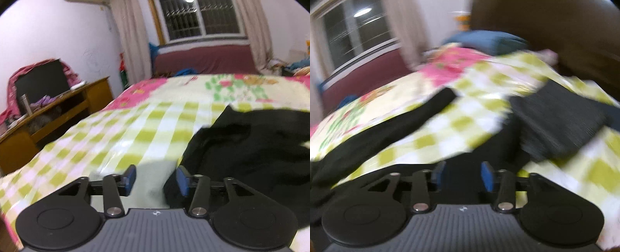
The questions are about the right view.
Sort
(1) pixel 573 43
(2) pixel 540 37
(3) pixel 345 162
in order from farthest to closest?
(2) pixel 540 37, (1) pixel 573 43, (3) pixel 345 162

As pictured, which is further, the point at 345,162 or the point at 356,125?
the point at 356,125

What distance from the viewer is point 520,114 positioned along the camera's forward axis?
26.9 cm

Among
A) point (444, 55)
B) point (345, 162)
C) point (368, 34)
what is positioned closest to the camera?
point (345, 162)

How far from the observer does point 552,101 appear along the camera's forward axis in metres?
0.28

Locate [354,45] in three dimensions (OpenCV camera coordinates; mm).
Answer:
(-1746, -1378, 1505)

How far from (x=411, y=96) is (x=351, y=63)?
77.71 inches

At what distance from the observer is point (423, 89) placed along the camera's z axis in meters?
0.64

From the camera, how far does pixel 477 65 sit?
545 mm

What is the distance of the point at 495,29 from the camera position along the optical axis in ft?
2.41

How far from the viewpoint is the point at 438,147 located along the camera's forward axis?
1.098 ft

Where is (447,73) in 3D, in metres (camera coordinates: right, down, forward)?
(-0.078, -0.276, 0.652)

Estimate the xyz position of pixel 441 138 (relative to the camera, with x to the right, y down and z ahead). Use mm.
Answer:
(-54, 17, 358)

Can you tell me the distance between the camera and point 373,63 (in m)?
1.58

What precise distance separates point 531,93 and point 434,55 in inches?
37.38

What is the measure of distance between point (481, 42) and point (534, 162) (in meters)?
0.53

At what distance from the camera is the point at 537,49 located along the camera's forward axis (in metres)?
0.54

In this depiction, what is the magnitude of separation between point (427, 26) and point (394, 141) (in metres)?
2.10

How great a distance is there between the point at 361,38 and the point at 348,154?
230.8cm

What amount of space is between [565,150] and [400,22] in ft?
7.21

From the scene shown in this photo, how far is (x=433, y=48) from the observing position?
1835mm

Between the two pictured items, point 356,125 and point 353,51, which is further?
point 353,51

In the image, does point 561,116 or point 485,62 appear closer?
point 561,116
